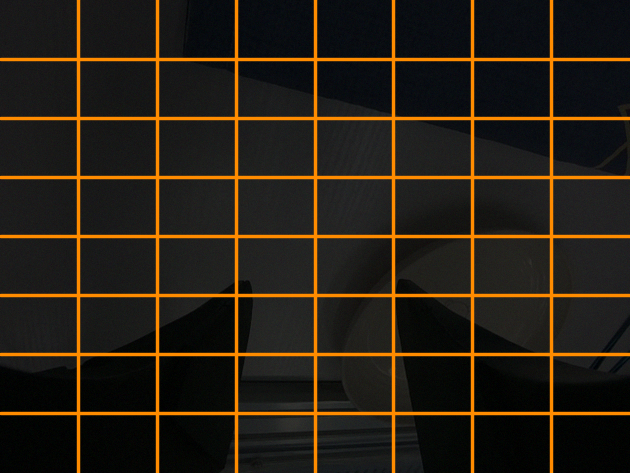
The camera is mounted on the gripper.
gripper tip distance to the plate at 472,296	0.21 meters
